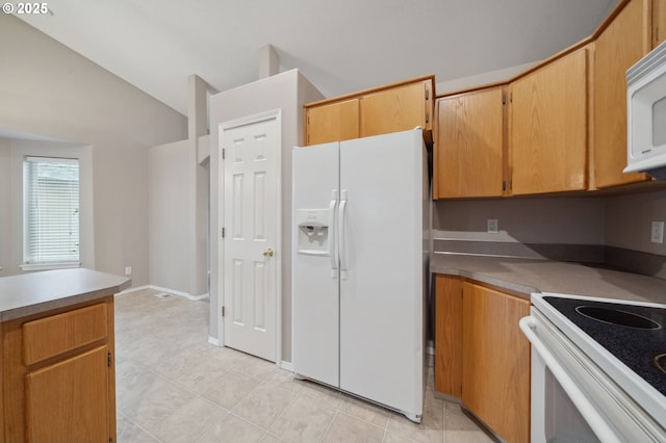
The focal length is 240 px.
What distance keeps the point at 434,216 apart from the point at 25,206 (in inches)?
212

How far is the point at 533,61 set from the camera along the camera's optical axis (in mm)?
1987

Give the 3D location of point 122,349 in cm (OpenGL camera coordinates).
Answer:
(-204, -124, -232)

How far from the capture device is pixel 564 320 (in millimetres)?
797

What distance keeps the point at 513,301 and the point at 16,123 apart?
5378 mm

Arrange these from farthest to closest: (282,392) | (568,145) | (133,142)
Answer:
(133,142)
(282,392)
(568,145)

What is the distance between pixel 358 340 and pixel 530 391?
901 mm

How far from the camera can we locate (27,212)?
337 cm

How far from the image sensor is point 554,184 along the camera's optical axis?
1505mm

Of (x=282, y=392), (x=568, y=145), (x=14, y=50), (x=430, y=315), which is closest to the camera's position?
(x=568, y=145)

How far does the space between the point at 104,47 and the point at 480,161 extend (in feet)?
16.5

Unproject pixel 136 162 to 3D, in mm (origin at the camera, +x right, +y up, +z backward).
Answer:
(-3357, 1006, -4105)

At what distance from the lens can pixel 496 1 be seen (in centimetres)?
166

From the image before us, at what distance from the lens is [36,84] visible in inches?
123

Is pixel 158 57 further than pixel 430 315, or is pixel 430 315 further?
pixel 158 57

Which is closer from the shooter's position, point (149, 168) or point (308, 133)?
point (308, 133)

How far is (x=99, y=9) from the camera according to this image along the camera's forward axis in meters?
2.88

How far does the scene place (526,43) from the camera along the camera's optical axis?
188 centimetres

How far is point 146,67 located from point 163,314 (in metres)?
3.63

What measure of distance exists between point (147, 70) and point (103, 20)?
698 mm

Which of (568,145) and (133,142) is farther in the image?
(133,142)

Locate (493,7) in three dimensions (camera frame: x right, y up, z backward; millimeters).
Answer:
(1137, 1513, -1697)

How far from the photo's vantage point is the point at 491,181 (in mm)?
1781
